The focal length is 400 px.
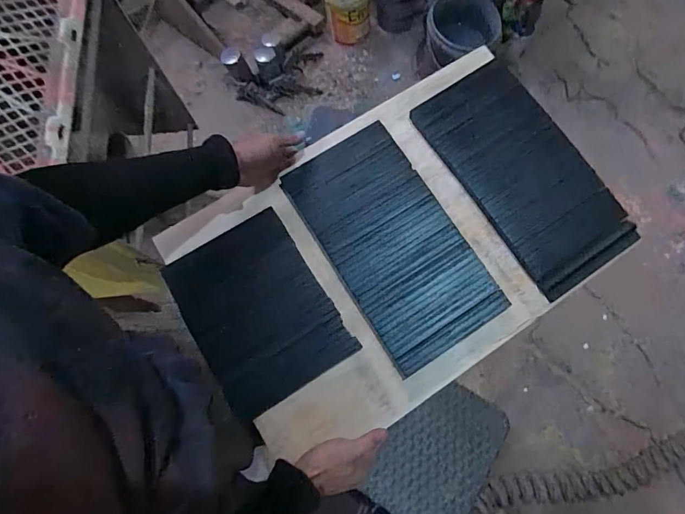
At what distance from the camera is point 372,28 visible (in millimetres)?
1791

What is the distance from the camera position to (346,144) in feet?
1.97

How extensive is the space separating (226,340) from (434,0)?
170.2 cm

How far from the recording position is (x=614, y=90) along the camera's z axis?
5.640 ft

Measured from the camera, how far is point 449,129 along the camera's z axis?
0.60 metres

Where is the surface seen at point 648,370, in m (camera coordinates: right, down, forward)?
(1.086, 0.403, 1.315)

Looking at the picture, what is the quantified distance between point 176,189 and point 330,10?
5.259 ft

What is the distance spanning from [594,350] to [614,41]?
4.941 ft

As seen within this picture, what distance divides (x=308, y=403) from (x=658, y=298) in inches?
60.47

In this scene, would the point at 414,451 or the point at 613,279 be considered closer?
the point at 414,451

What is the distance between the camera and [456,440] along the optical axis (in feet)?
2.70

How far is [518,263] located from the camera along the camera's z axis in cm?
56.2

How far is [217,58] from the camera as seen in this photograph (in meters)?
1.74

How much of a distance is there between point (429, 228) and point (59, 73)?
0.57 m

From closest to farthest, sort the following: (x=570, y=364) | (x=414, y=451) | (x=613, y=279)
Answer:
(x=414, y=451) → (x=570, y=364) → (x=613, y=279)

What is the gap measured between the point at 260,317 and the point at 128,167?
0.23 meters

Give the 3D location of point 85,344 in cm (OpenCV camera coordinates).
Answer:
(-18.5, 6.4, 31.4)

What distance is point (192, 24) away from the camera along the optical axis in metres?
1.77

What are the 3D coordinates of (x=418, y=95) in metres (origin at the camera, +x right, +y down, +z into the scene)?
(0.122, -0.256, 0.627)

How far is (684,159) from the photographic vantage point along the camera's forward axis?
1.57 m

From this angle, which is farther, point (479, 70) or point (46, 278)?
point (479, 70)

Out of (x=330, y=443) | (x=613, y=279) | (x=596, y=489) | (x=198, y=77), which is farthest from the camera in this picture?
(x=198, y=77)

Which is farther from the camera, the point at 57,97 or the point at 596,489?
the point at 596,489
